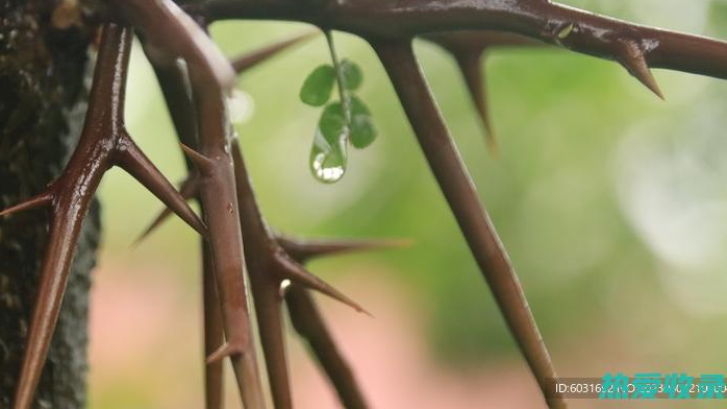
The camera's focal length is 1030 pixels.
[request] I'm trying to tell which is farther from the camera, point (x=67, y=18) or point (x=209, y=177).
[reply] point (x=67, y=18)
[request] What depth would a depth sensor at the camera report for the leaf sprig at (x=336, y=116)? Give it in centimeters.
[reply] 14.8 cm
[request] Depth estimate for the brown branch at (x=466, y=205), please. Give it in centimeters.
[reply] 13.8 cm
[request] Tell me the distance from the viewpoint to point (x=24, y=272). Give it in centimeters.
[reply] 14.7 cm
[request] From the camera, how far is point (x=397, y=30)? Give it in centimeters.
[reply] 14.4 cm
